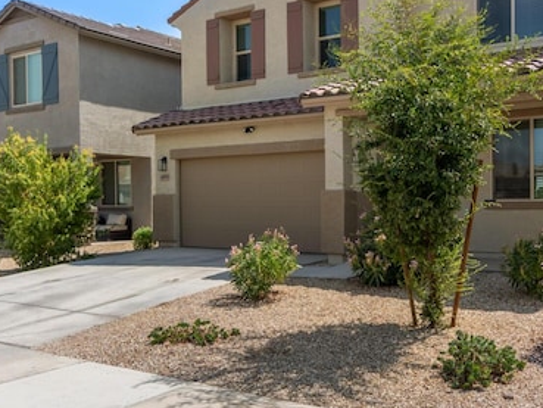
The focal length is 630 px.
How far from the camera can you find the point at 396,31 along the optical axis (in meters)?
6.87

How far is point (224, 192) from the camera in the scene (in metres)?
16.3

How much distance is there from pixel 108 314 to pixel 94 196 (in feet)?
22.2

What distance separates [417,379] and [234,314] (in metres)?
3.50

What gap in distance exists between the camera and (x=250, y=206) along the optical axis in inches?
622

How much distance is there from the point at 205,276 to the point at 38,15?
12.4 meters

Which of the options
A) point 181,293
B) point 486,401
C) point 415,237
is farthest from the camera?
point 181,293

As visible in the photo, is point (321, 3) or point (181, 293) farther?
point (321, 3)

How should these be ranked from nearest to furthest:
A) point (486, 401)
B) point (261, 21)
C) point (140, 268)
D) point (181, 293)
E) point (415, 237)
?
point (486, 401) < point (415, 237) < point (181, 293) < point (140, 268) < point (261, 21)

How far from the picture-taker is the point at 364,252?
409 inches

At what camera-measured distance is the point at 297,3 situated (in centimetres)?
1511

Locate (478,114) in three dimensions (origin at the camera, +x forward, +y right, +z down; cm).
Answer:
(647, 217, -94)

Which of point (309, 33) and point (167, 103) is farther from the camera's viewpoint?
point (167, 103)

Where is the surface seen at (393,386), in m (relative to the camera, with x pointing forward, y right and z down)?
(5.65, 1.10, 1.65)

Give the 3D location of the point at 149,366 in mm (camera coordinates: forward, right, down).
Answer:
(6903, -1284, 1720)

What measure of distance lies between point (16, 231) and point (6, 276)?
1178 mm

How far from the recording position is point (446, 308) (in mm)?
8385

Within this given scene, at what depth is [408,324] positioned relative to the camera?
760 centimetres

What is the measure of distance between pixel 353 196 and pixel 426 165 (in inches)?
246

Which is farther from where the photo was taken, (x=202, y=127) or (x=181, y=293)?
(x=202, y=127)

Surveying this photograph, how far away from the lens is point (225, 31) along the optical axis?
55.0ft

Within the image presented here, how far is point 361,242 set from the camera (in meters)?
10.6

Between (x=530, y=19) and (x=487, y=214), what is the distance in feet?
12.8
